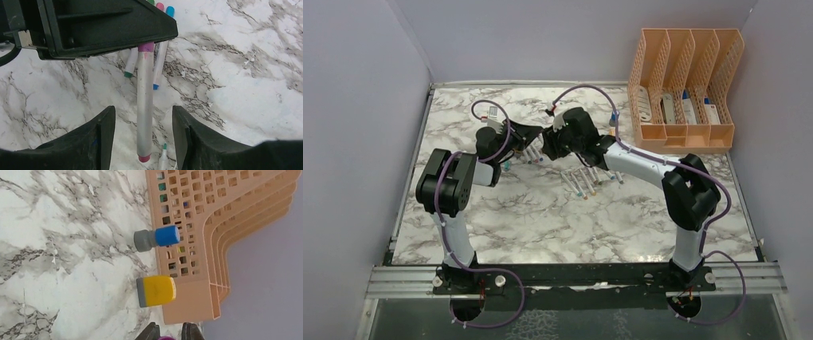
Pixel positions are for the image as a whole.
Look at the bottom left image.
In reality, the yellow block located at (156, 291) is 5 cm wide.
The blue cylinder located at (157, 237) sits 42 cm from the camera.
